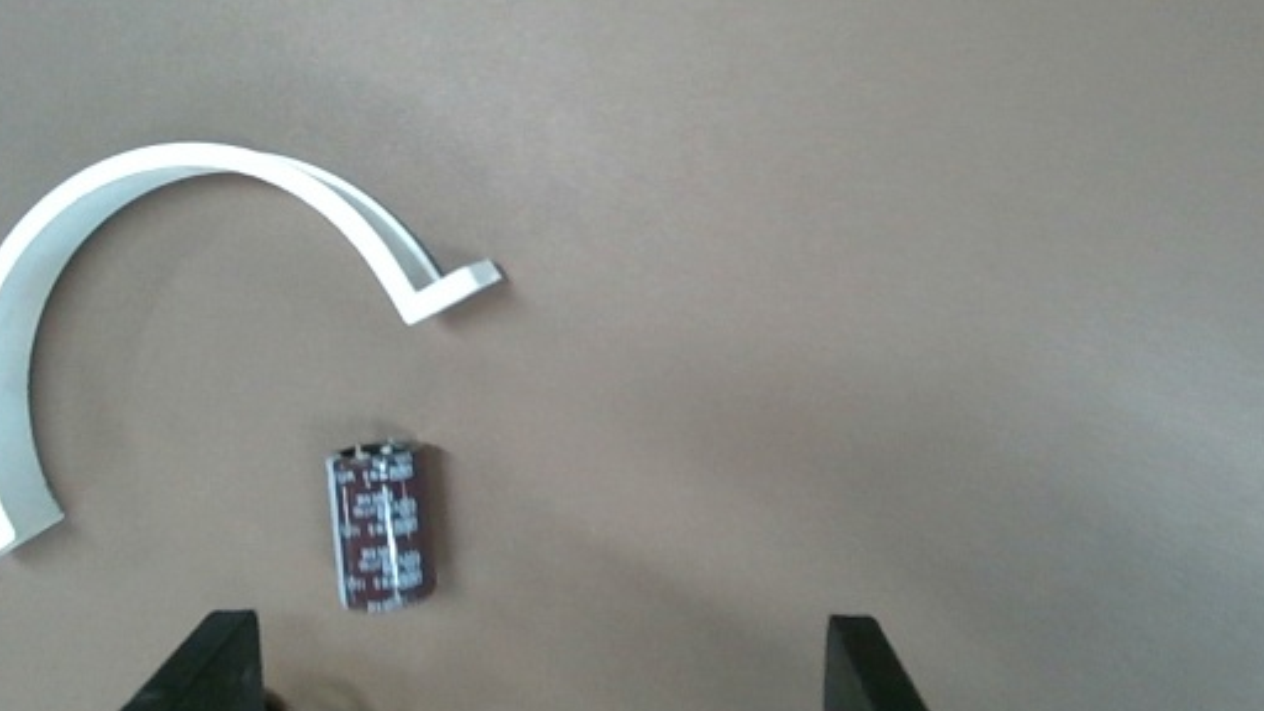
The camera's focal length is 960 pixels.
[request] As a diptych made by cutting this image in two, which panel shows the capacitor, right or left?
[reply] Left.
[request] To get rid of the white curved clip with a single half-width crop, which side should I cut away, right or left?
[reply] Left.
[request] If this photo were printed across a two-page spread, which page would the capacitor be on, left or right?
[reply] Left.
